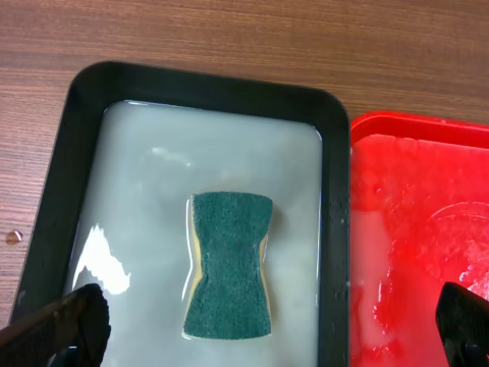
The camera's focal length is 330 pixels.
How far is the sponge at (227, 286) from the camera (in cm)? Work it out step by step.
Physical size ≈ 8.8 cm
Opposite edges: (227, 339), (229, 192)
Size in pixels = √((229 - 227)² + (339 - 192)²) = 147 px
Depth = focal length × physical size / size in pixels = 330 × 8.8 / 147 = 19.8 cm
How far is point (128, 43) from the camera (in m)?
0.271
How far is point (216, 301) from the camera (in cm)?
19.7
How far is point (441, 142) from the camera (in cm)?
28.4
